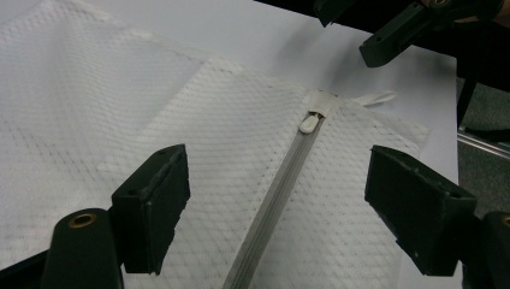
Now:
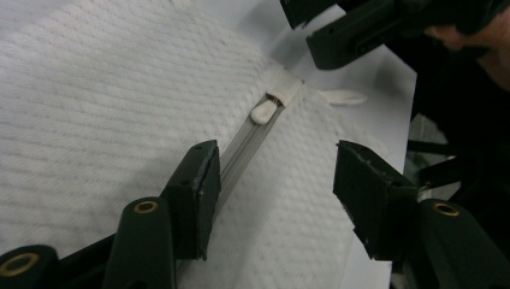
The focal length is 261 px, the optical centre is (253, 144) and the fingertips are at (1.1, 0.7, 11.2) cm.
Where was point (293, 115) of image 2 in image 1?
[333, 121]
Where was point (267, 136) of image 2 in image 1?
[315, 141]
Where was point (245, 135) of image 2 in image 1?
[298, 143]
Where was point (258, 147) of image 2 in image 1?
[309, 150]
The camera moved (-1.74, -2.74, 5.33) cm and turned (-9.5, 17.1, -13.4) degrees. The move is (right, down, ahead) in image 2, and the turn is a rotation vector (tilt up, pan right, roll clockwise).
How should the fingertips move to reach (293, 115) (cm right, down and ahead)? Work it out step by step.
In image 1: (333, 121)
Lens distortion: small
With the camera's turn undone = (333, 121) rotated by (9.5, -17.1, 13.4) degrees = (262, 89)
Disparity in x = 262 - 293 = -31 px
Pixels from centre = 262 - 253 = 9 px
Depth = (focal length * move right - pixels from centre * move ahead) / disparity = (261 * (-1.74) - 9 * 5.33) / (-31) = (-454.14 - 47.97) / (-31) = -502.11 / (-31) = 16.2 cm
Right of the camera = (x - centre x) * depth / focal length = (293 - 253) * 16.2 / 261 = 2.5 cm
Down from the camera = (y - centre y) * depth / focal length = (115 - 144) * 16.2 / 261 = -1.8 cm
From the fingertips = (right, down, depth) - fingertips = (2.5, -1.8, 16.2) - (1.1, 0.7, 11.2) = (1.4, -2.5, 5.0) cm
Between the fingers? no
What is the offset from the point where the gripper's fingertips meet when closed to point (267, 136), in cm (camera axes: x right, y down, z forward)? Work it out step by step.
In image 1: (315, 141)
Lens distortion: small
With the camera's turn undone = (315, 141) rotated by (9.5, -17.1, 13.4) degrees = (241, 103)
Disparity in y = 103 - 136 = -33 px
Pixels from centre = 103 - 144 = -41 px
Depth = (focal length * move down - pixels from centre * move ahead) / disparity = (261 * (-2.74) - (-41) * 5.33) / (-33) = (-715.14 - (-218.53)) / (-33) = -496.61 / (-33) = 15.0 cm
Right of the camera = (x - centre x) * depth / focal length = (267 - 253) * 15.0 / 261 = 0.8 cm
Down from the camera = (y - centre y) * depth / focal length = (136 - 144) * 15.0 / 261 = -0.5 cm
From the fingertips = (right, down, depth) - fingertips = (0.8, -0.5, 15.0) - (1.1, 0.7, 11.2) = (-0.3, -1.2, 3.8) cm
Between the fingers? no
